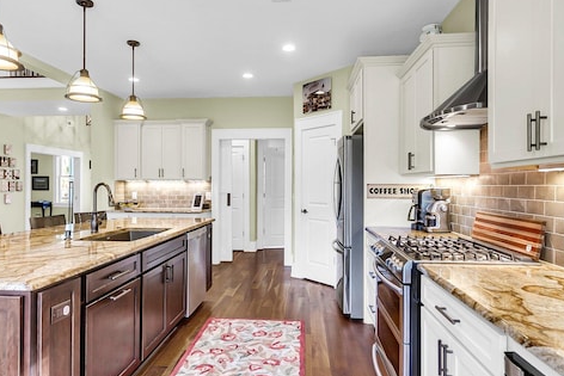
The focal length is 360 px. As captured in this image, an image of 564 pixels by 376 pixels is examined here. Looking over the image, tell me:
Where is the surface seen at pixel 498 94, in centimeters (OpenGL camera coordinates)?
(99, 43, -167)

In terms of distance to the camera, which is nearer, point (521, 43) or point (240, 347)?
point (521, 43)

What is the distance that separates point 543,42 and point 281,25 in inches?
93.3

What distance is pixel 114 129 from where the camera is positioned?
5.87 meters

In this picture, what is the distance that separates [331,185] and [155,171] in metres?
2.99

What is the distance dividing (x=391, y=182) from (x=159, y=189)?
4127 millimetres

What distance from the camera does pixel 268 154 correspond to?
7.40 metres

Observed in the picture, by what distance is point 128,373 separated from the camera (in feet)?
7.64

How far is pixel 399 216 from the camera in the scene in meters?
3.48

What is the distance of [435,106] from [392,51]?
66.6 inches

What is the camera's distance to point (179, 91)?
219 inches

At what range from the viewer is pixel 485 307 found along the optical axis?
46.6 inches

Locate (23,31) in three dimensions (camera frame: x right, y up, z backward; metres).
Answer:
(-2.49, 1.50, -3.35)

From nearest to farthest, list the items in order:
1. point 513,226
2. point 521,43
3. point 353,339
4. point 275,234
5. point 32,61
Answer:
point 521,43, point 513,226, point 353,339, point 32,61, point 275,234

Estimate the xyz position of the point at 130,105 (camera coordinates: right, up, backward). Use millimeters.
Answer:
(-1556, 848, -3628)

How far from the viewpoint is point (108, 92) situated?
18.4 ft

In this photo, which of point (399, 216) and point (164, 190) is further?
point (164, 190)

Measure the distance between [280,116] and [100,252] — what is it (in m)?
4.25

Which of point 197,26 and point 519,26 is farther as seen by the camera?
point 197,26

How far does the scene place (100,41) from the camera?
141 inches

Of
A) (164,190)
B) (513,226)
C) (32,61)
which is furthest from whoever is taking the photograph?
(164,190)

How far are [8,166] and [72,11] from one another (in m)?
5.41

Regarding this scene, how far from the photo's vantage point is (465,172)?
2.56 m
